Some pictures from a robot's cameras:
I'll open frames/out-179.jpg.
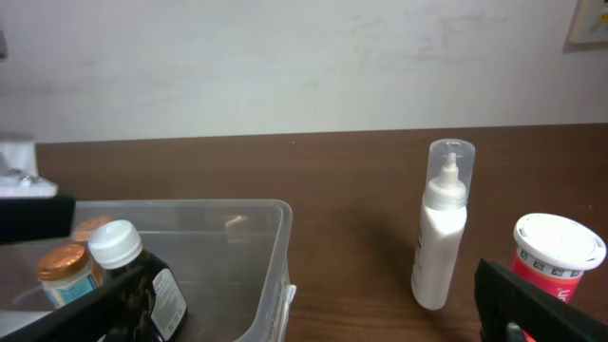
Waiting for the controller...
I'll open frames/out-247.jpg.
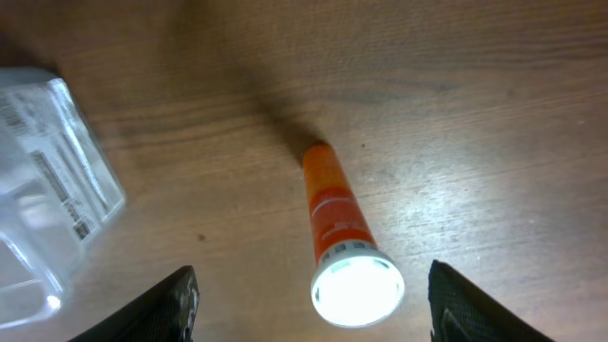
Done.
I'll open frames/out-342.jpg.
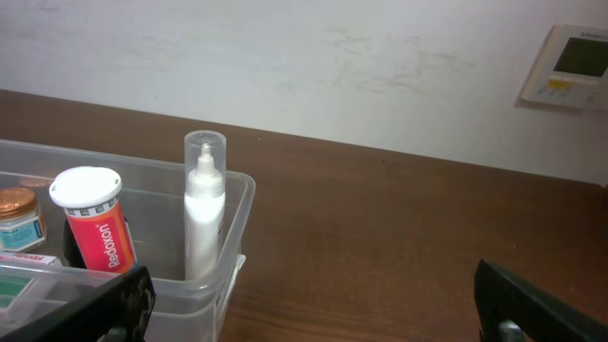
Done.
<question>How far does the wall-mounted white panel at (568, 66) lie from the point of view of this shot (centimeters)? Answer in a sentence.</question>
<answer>The z-distance from the camera to the wall-mounted white panel at (568, 66) is 51.7 cm.</answer>
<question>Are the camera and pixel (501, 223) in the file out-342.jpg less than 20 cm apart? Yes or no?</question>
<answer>No.</answer>
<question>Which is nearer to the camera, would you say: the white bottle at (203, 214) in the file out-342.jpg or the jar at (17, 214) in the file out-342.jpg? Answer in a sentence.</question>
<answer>Comparing how far the white bottle at (203, 214) in the file out-342.jpg and the jar at (17, 214) in the file out-342.jpg are from the camera, the nearer is the white bottle.</answer>
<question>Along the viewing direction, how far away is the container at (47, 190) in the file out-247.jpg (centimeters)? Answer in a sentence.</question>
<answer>Measured from the camera, the container at (47, 190) in the file out-247.jpg is 16.5 cm away.</answer>
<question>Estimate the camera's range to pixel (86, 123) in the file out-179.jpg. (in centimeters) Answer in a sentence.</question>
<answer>The image puts pixel (86, 123) in the file out-179.jpg at a depth of 69.0 cm.</answer>
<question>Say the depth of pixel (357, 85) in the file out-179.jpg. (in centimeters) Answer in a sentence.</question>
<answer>Pixel (357, 85) in the file out-179.jpg lies at roughly 57.7 cm from the camera.</answer>
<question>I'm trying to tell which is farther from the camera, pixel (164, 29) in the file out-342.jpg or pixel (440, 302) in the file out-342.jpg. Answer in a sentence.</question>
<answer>Of pixel (164, 29) in the file out-342.jpg and pixel (440, 302) in the file out-342.jpg, the camera is farther from pixel (164, 29) in the file out-342.jpg.</answer>
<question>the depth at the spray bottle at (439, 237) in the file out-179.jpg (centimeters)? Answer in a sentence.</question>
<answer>Looking through the camera, the spray bottle at (439, 237) in the file out-179.jpg is about 22.3 cm away.</answer>
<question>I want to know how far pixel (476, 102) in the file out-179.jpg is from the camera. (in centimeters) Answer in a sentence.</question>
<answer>The z-distance from the camera to pixel (476, 102) in the file out-179.jpg is 56.7 cm.</answer>
